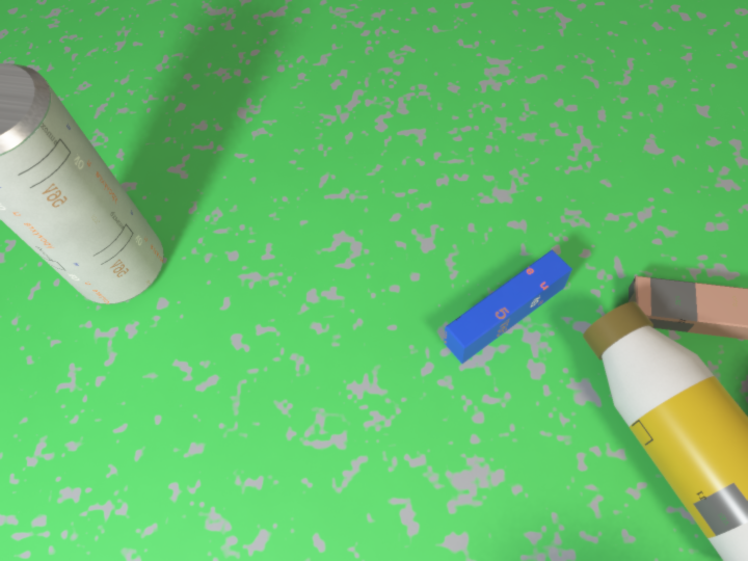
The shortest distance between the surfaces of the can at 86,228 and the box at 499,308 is 16.7 centimeters.
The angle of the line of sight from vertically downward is 28°.
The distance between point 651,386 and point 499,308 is 7.8 centimeters.
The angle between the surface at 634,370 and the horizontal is 44°.
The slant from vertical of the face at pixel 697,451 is 55°.
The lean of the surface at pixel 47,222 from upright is 0°.
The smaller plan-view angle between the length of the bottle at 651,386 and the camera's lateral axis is 64°.
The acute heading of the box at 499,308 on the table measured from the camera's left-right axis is 36°.
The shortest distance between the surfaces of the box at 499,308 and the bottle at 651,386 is 2.9 centimeters.
